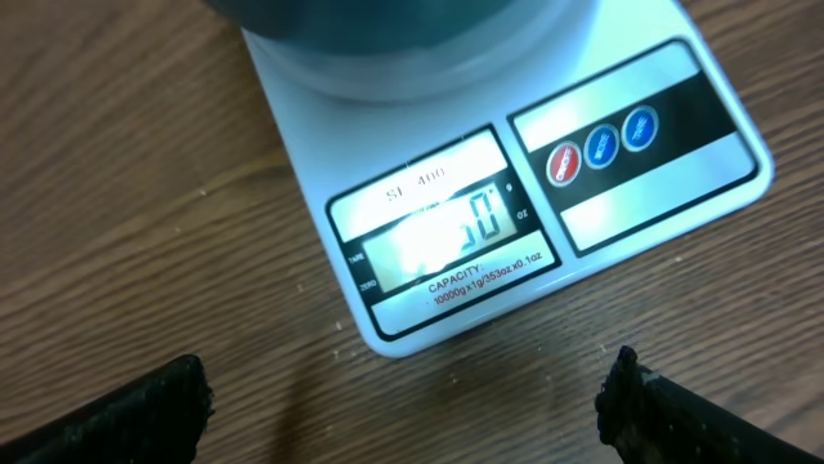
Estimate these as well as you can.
Please find the distance between the white scale @ [491, 186] and the gripper's fingertips.

Approx. 7.7 cm.

